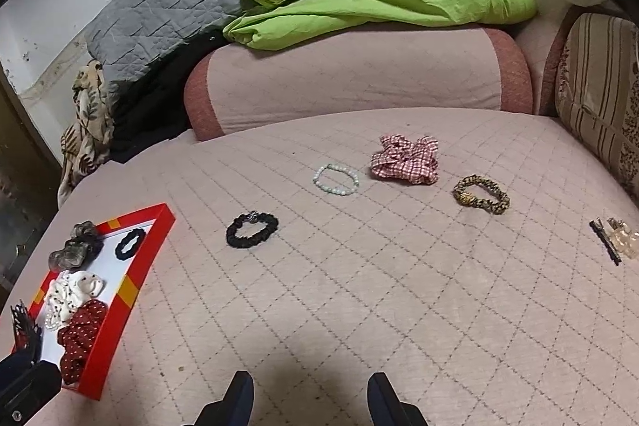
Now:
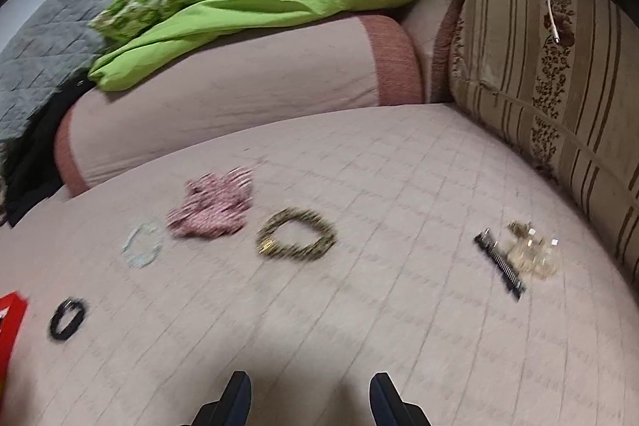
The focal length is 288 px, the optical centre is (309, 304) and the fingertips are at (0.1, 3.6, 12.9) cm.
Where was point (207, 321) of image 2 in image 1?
[428, 242]
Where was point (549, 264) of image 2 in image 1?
[633, 249]
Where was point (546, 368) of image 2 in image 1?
[636, 309]
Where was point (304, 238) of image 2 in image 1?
[490, 198]
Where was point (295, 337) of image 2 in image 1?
[499, 259]
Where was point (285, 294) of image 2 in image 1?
[486, 232]
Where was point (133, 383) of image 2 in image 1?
[365, 278]
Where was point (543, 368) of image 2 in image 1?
[635, 309]
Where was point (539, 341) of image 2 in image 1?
[631, 292]
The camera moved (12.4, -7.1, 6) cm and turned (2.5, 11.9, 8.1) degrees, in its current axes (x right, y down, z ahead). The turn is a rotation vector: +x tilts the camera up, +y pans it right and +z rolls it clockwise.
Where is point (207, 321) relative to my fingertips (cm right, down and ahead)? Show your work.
Same point in image 1: (428, 242)
Lens distortion: too large to triangulate
Estimated depth: about 20.2 cm
Right of the camera: about -7.5 cm
Down from the camera: about 1.3 cm
From the fingertips = (right, down, depth) - fingertips = (-7.5, 1.3, 20.2) - (0.1, 3.6, 12.9) = (-7.6, -2.3, 7.3) cm
Between the fingers? no
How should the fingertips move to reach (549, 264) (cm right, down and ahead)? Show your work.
Same point in image 1: (633, 249)
Lens distortion: too large to triangulate
Estimated depth: about 17.3 cm
Right of the camera: about 19.7 cm
Down from the camera: about -3.3 cm
From the fingertips = (right, down, depth) - fingertips = (19.7, -3.3, 17.3) - (0.1, 3.6, 12.9) = (19.6, -6.9, 4.4) cm
Between the fingers? no
